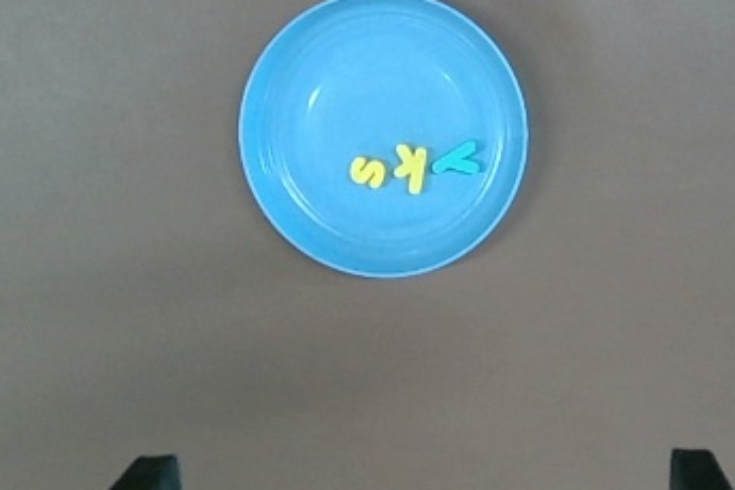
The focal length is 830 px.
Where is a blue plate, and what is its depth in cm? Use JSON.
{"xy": [382, 120], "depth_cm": 58.6}
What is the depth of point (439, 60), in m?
0.580
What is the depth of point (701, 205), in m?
0.592
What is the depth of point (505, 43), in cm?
58.3
